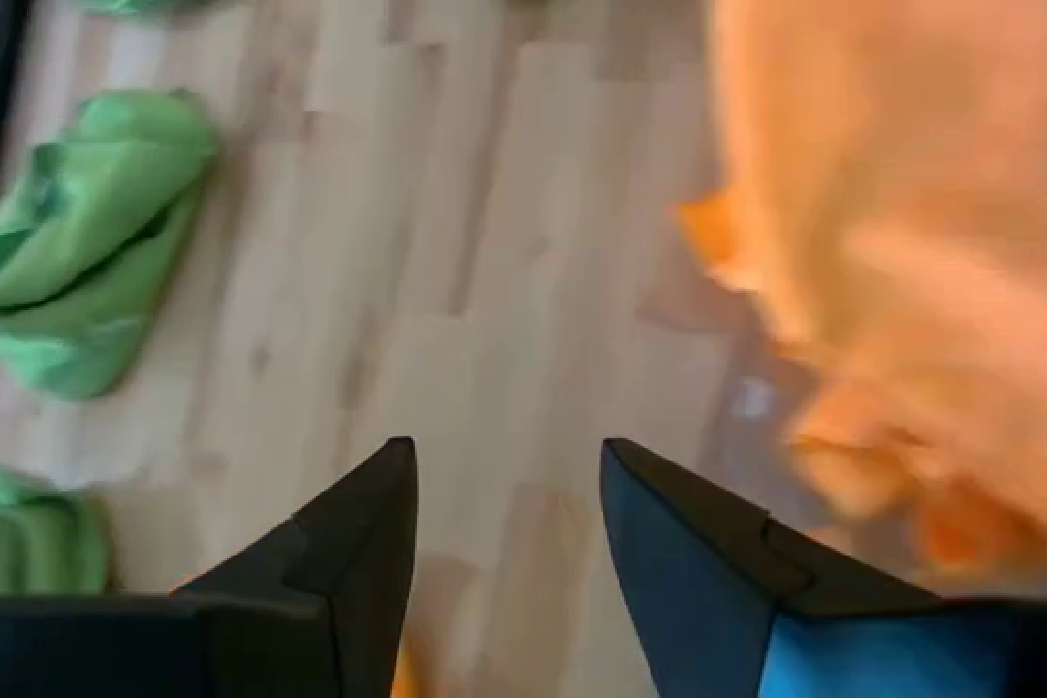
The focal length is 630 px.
Which way should the gripper drift, right or left, to steer clear of the orange towel located at (881,225)?
1. right
2. left
Answer:
2
Does hugging the right side of the frame give less or more clearance from the green towel located at (74,251) than hugging the left side?
1. more
2. less
Answer:
1
Does the green towel located at (74,251) lie within pixel columns width / 2 to width?
1. no
2. yes
Answer:
1
